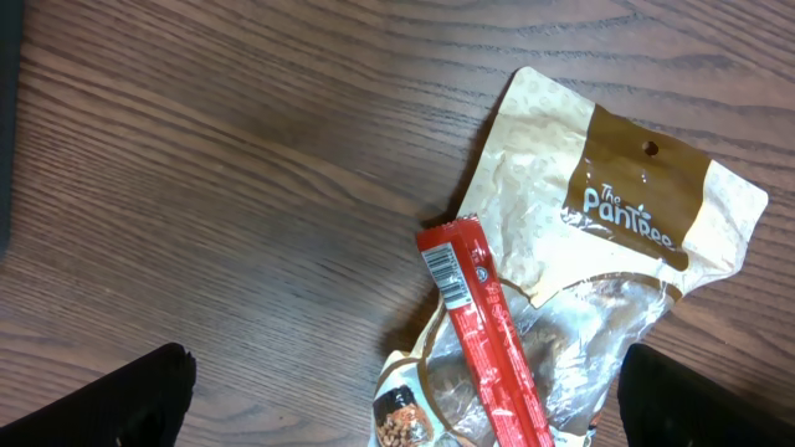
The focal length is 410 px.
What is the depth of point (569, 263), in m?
0.198
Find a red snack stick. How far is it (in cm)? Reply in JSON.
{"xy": [488, 334], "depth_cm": 20.2}
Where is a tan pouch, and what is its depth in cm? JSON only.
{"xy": [596, 212], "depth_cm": 19.2}
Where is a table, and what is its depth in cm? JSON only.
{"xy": [249, 186], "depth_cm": 21.4}
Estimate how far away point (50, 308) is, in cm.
23.6
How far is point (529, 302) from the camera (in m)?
0.208
